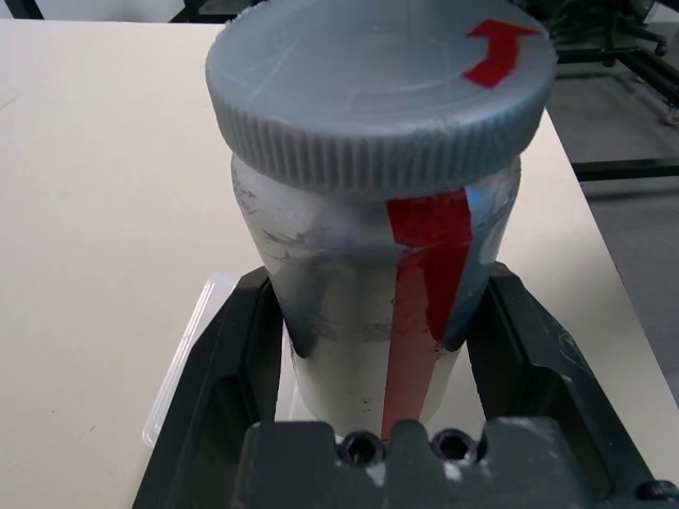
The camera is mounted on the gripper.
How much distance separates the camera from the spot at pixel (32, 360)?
roughly 21.6 cm
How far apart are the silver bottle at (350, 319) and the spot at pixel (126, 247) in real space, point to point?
roughly 23.2 cm
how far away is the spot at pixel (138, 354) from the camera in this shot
roughly 22.1 cm
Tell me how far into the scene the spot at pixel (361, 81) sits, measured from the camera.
roughly 6.2 cm
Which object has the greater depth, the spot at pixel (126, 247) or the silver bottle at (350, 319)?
the spot at pixel (126, 247)
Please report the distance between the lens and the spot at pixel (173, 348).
roughly 22.3 cm
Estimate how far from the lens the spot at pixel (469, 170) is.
roughly 6.1 cm
